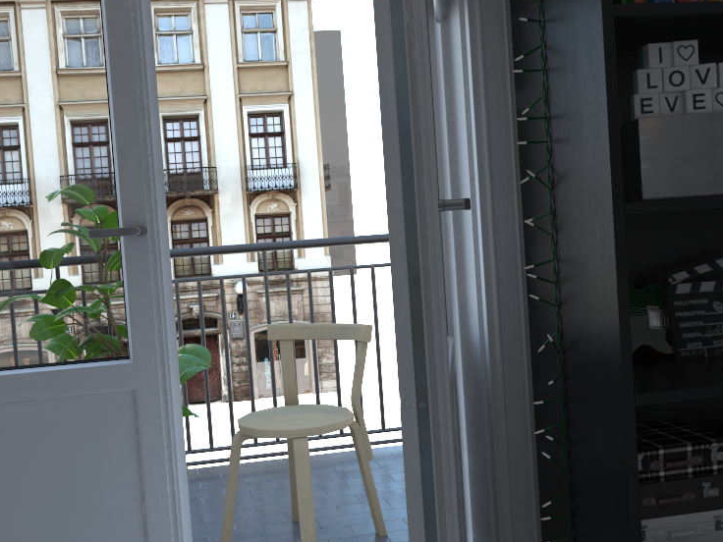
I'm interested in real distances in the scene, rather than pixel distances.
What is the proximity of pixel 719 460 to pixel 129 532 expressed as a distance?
1122 millimetres

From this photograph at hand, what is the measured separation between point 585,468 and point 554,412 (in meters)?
0.13

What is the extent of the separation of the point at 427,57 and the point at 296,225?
2315cm

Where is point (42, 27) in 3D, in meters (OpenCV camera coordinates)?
(-0.63, -0.48, 1.67)

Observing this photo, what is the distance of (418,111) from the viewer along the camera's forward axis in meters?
1.27

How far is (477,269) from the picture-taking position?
1.74m

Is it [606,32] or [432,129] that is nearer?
[432,129]

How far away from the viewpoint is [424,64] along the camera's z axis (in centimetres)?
125

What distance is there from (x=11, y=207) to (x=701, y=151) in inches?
49.7

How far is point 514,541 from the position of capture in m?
1.75

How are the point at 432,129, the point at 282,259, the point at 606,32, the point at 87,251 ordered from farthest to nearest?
the point at 282,259 → the point at 87,251 → the point at 606,32 → the point at 432,129

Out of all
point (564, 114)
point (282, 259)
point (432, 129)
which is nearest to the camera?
point (432, 129)

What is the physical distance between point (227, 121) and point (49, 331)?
22.6m

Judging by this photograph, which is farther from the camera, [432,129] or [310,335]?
[310,335]

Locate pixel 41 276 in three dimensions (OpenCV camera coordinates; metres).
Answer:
(-0.63, 0.01, 1.69)

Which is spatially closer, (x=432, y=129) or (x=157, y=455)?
(x=432, y=129)

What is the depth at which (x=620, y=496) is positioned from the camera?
56.2 inches

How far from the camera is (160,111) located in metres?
23.3

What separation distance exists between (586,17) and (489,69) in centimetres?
32

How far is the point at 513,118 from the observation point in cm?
172

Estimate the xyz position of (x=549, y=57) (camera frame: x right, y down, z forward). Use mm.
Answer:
(327, -373, 1545)

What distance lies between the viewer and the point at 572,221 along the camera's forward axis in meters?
1.51

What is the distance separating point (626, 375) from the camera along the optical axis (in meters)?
1.39
